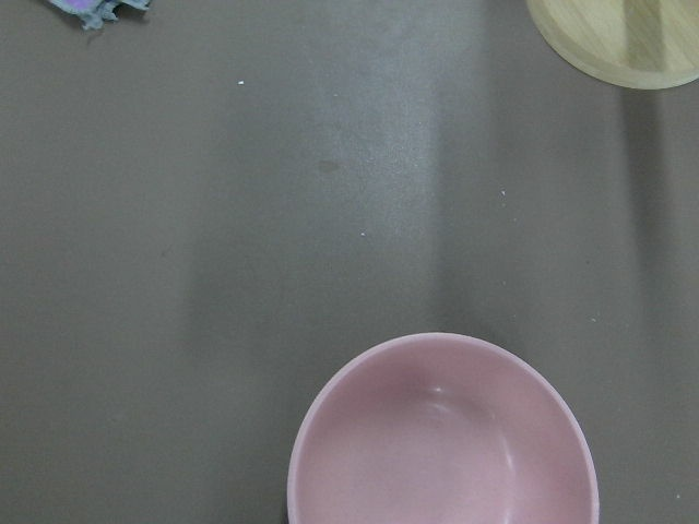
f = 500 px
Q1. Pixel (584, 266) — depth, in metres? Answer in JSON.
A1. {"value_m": 0.305}

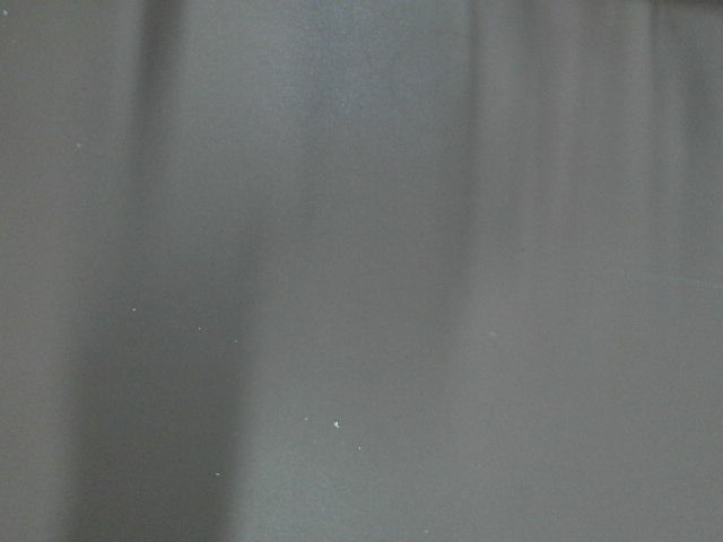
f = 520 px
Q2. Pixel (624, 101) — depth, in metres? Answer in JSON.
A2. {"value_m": 0.342}

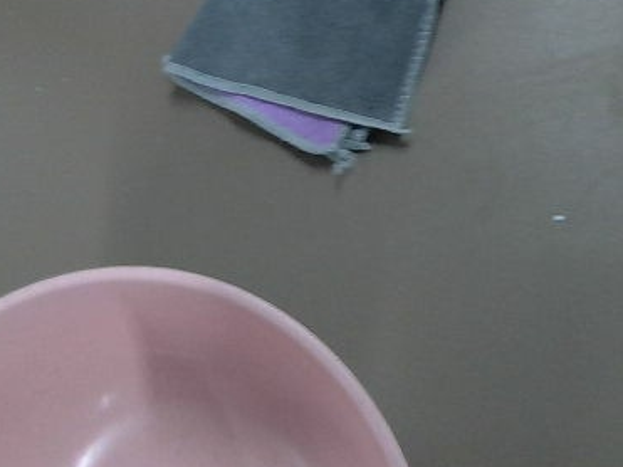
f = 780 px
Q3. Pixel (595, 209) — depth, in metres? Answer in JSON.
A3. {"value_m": 0.350}

